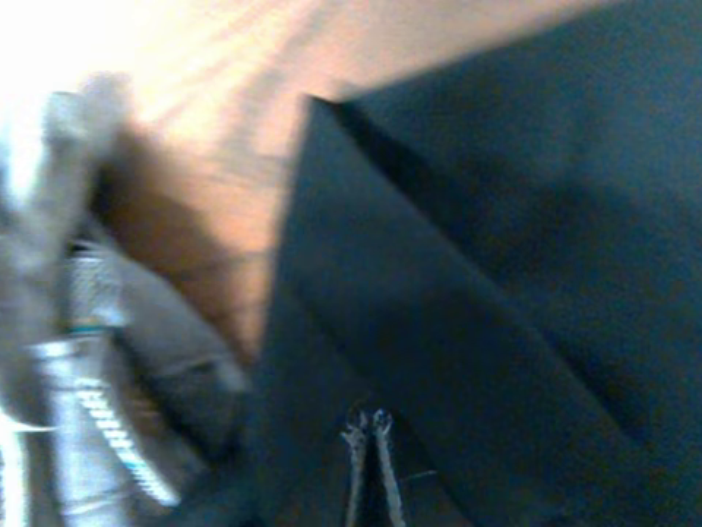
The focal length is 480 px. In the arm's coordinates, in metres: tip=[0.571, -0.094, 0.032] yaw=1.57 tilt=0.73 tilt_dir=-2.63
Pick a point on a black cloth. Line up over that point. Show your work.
Black cloth: pixel (555, 283)
Where the gripper would land: (414, 413)
Offset right in the picture ≈ 0.036 m
Offset up in the picture ≈ 0.032 m
Picture right, in the arm's axes = (cos(yaw), sin(yaw)) = (cos(1.57), sin(1.57)) = (0.001, 1.000)
Picture up, in the arm's axes = (-sin(yaw), cos(yaw)) = (-1.000, 0.001)
Move = offset right · picture right + offset up · picture up = 0.036 · (0.001, 1.000) + 0.032 · (-1.000, 0.001) = (-0.032, 0.036) m
New position = tip + move = (0.571, -0.094) + (-0.032, 0.036) = (0.539, -0.058) m
Length of the move = √((-0.032)² + 0.036²) = 0.048 m
Lined up to begin with (within 0.02 m)? 0.048 ≥ 0.02, so no
